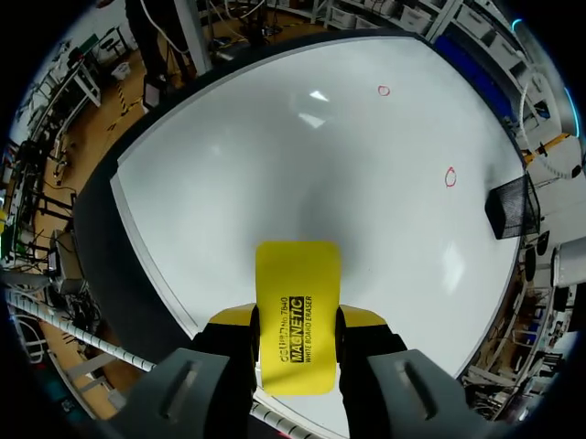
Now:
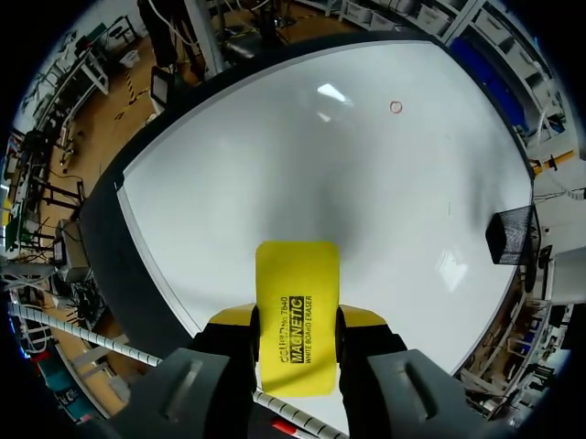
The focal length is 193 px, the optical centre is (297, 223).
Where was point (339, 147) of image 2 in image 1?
[335, 136]
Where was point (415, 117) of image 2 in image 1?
[403, 108]
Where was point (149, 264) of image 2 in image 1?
[147, 263]
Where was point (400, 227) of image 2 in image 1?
[403, 208]
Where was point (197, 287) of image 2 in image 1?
[198, 284]
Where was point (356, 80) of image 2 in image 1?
[345, 78]
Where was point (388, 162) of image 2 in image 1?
[383, 148]
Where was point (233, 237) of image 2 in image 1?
[235, 227]
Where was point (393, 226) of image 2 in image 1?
[396, 207]
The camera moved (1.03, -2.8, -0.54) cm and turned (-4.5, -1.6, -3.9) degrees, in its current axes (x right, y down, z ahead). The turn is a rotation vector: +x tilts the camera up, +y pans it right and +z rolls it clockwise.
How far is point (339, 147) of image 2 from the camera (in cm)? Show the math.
Same point in image 1: (335, 136)
Lens distortion: too large to triangulate
Depth by eye ≈ 20.1 cm
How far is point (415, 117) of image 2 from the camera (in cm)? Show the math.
Same point in image 1: (403, 108)
Lens distortion: too large to triangulate
Depth by eye ≈ 21.6 cm
